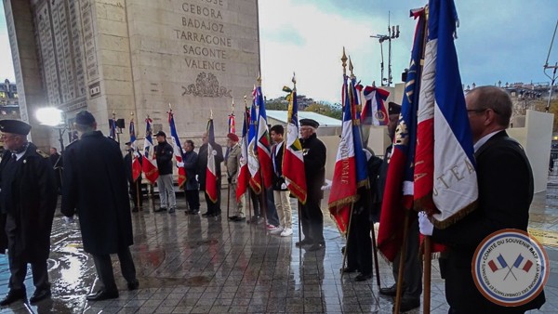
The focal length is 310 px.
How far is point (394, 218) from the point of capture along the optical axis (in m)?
2.34

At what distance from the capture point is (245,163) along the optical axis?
6844 millimetres

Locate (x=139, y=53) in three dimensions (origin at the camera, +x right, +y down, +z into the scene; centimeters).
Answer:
(-491, -366, 1108)

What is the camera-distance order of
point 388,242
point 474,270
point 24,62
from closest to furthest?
point 474,270 < point 388,242 < point 24,62

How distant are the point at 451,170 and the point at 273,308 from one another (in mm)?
2430

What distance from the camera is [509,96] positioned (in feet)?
5.42

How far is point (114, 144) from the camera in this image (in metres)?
3.77

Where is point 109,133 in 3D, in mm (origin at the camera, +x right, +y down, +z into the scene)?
(-5756, -804, 10648)

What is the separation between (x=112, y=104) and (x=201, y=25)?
14.6ft

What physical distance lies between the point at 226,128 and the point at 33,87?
426 inches

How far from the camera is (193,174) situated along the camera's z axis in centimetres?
819

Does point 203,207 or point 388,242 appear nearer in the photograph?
point 388,242

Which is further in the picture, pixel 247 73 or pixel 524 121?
pixel 247 73

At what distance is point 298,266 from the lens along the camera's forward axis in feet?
14.5

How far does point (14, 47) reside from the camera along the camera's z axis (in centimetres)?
1594

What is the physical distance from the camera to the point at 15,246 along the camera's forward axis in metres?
3.66

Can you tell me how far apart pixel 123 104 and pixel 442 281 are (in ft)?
36.2

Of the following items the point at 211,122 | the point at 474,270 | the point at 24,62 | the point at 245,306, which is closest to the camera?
the point at 474,270

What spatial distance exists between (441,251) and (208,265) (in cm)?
349

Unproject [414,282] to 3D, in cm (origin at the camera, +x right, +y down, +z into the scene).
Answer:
(137, 128, 318)

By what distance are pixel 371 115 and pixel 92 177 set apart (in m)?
3.39

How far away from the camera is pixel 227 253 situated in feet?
16.8
